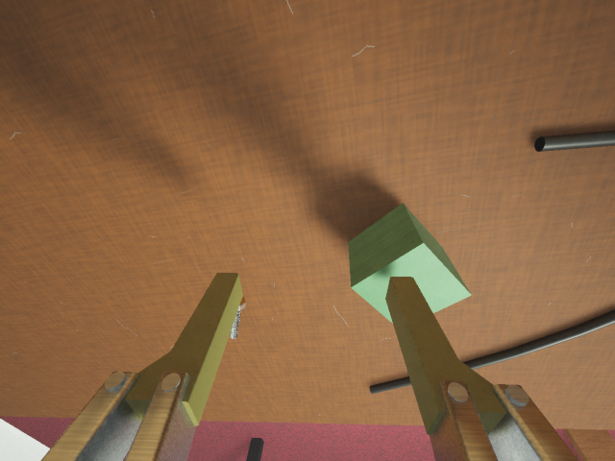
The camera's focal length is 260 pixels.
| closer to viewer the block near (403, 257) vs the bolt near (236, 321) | The block |
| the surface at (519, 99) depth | 11 centimeters |
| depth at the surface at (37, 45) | 12 centimeters |
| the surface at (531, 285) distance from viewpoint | 16 centimeters |
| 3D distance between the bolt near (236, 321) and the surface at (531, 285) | 21 centimeters |
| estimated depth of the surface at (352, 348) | 21 centimeters |
